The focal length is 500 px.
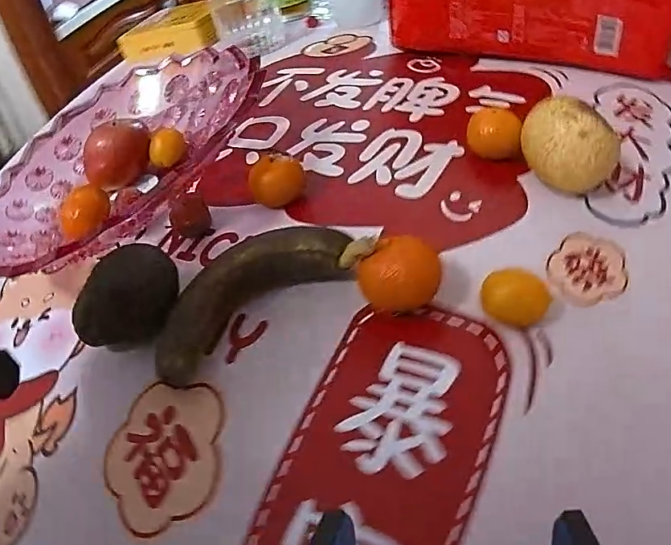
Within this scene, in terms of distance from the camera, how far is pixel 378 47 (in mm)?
516

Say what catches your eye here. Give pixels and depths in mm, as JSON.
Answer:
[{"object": "pale round pear", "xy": [570, 144], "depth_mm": 275}]

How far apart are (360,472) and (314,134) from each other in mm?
286

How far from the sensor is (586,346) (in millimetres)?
233

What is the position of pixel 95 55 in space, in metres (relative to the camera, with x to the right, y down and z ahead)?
(-0.793, -0.728, 1.336)

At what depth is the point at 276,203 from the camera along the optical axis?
1.124 feet

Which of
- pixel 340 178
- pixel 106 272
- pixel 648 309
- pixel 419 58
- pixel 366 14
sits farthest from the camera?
pixel 366 14

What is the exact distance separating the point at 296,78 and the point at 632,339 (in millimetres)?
413

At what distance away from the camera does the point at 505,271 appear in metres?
0.244

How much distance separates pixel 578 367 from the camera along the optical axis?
0.740 feet

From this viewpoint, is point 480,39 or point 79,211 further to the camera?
point 480,39

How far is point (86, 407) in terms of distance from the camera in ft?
0.922

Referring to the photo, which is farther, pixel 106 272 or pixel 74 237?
pixel 74 237

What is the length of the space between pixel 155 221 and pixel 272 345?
0.575 ft

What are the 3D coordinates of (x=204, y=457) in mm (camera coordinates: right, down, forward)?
(-72, 92, 240)

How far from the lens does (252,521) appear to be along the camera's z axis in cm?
21.2

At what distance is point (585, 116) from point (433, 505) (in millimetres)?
248

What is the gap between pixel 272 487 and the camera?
0.725 feet
